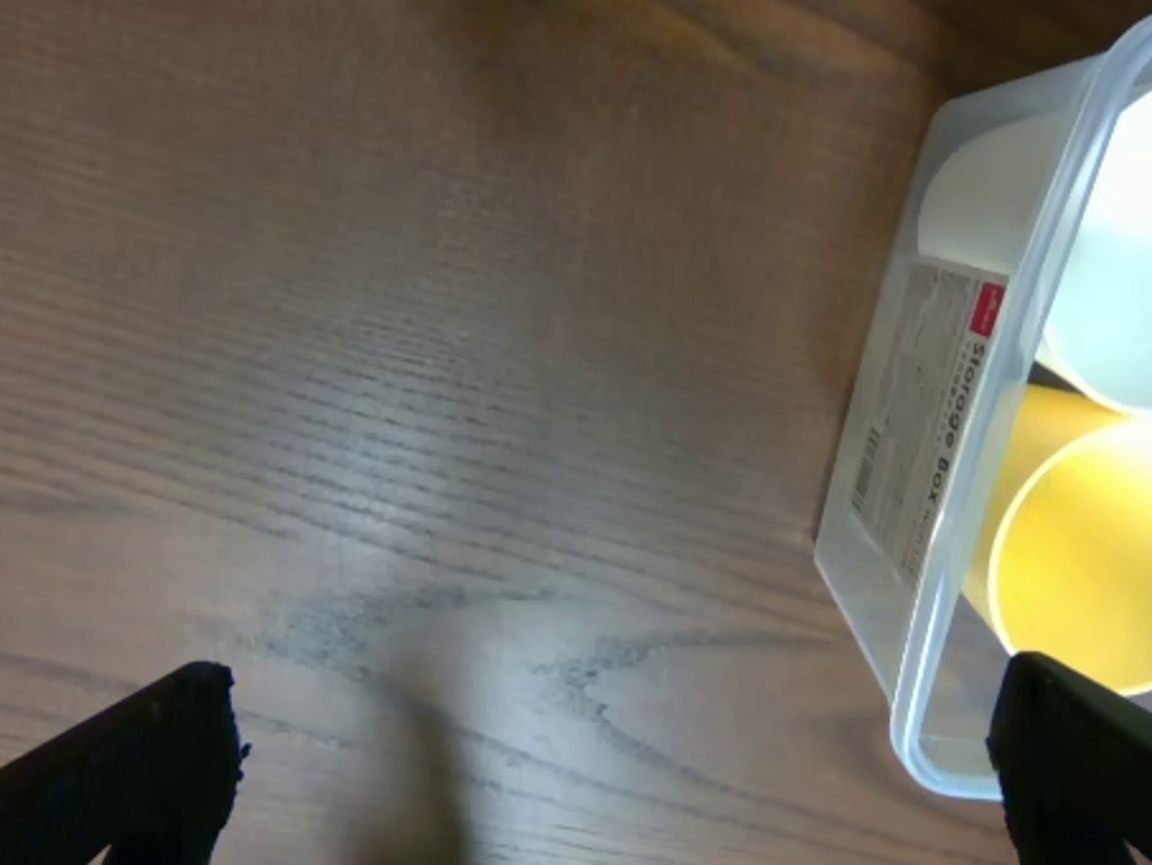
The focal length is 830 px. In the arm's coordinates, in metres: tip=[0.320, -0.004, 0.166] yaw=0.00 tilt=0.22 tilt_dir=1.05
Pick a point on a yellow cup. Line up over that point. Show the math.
Yellow cup: at (1127, 548)
Spot straight below the gripper: (536, 367)
Error right in the image ≈ 0.165 m
Error up in the image ≈ -0.040 m
Image right, in the arm's axes = (cos(yaw), sin(yaw)) = (cos(0.00), sin(0.00)) = (1.000, 0.000)
Image up, in the arm's axes = (-sin(yaw), cos(yaw)) = (0.000, 1.000)
Move = error right × image right + error up × image up = 0.165 × (1.000, 0.000) + (-0.040) × (0.000, 1.000) = (0.165, -0.040) m
Target = tip + move = (0.320, -0.004) + (0.165, -0.040) = (0.485, -0.044) m
Distance to move = √(0.165² + (-0.040)²) = 0.170 m
Lined up before moving (within 0.02 m)? 0.170 ≥ 0.02, so no
